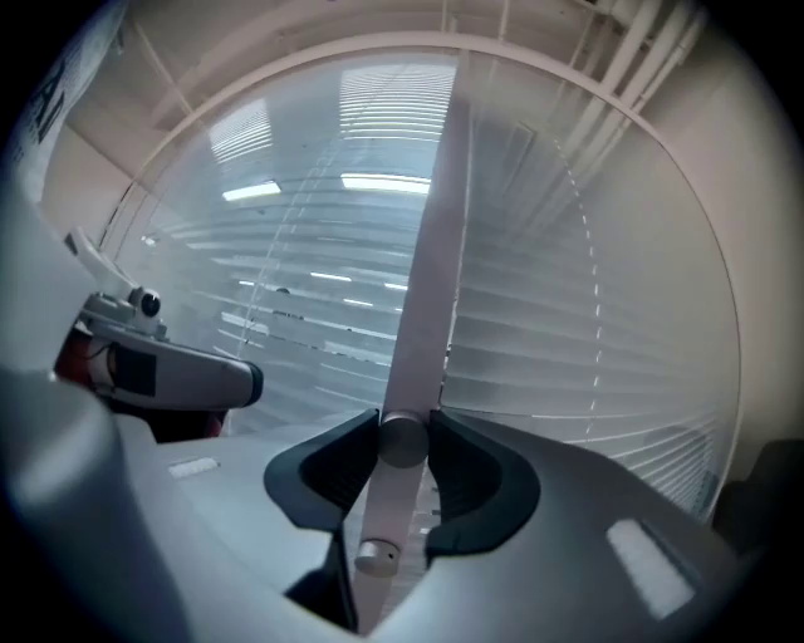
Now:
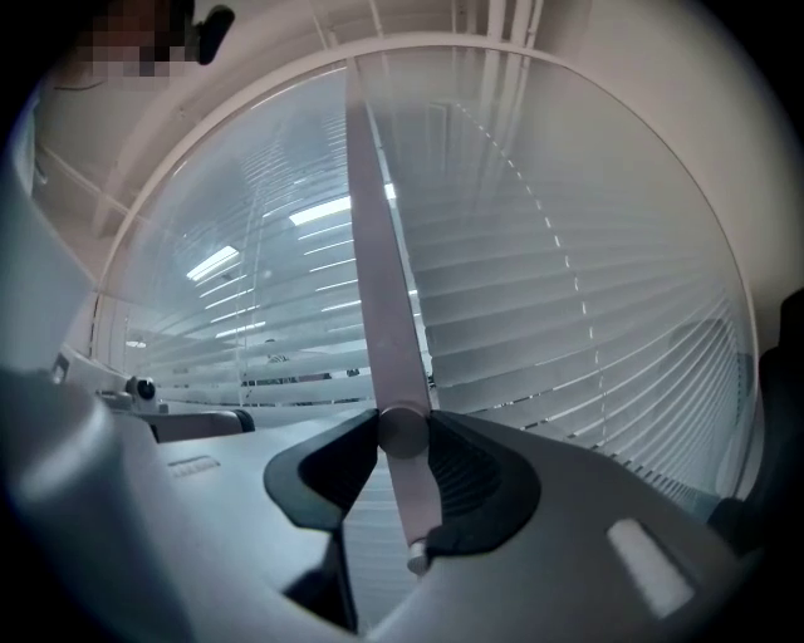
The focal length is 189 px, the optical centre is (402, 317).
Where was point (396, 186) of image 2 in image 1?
[470, 193]
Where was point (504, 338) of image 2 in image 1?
[515, 380]
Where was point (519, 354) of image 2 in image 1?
[522, 400]
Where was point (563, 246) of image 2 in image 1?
[600, 317]
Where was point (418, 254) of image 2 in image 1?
[468, 267]
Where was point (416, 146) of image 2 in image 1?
[499, 160]
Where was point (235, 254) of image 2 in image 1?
[278, 193]
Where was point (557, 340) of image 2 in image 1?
[560, 401]
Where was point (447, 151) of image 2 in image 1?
[528, 178]
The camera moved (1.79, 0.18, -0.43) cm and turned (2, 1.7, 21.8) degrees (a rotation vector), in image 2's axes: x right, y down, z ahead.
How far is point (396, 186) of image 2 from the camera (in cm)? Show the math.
In image 1: (470, 193)
Lens distortion: too large to triangulate
Estimated depth ≈ 17.7 cm
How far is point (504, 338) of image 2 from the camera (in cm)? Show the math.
In image 1: (515, 380)
Lens distortion: too large to triangulate
Estimated depth ≈ 13.6 cm
